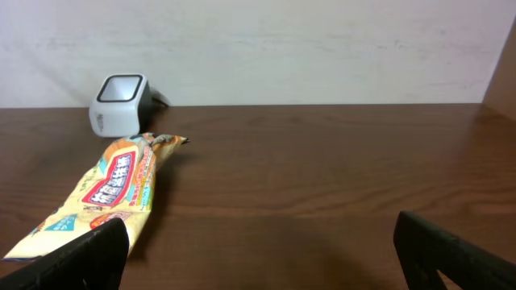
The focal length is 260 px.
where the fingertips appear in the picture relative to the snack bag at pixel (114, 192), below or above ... below
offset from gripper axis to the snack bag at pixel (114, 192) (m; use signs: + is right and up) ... -0.169, -0.109
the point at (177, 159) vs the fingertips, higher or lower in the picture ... higher
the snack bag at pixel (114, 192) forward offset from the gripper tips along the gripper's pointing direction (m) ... 0.184
